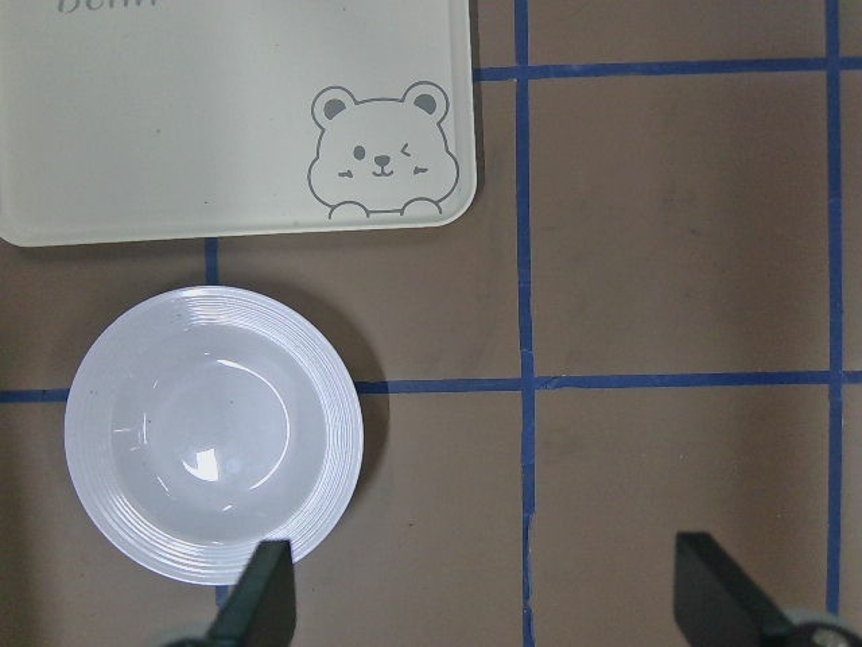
(1) Must the jaws be moved left so they line up with the round plate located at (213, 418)? Yes or no?
Solution: yes
(2) Is the tray located at (159, 117) right of the gripper or left of it? Use a full sentence.
Solution: Horizontally, the tray located at (159, 117) is offset from the gripper to the left.
(3) In the picture from the camera on the wrist, what's the up/down difference between the tray located at (159, 117) and the gripper's direction line? Use a full sentence.
Solution: Seen from the wrist camera, the tray located at (159, 117) sits off the gripper axis vertically, at 186 millimetres up.
(4) What's the remaining forward stroke to the tray located at (159, 117)? Use a full sentence.
Solution: The tray located at (159, 117) lies ahead of the gripper tips, along the gripper axis, by 335 millimetres.
(5) Along the line the hand is pointing, how far ahead of the fingertips does the round plate lie? Use a full sentence.
Solution: The remaining forward travel before the fingers are even with the round plate is 320 millimetres.
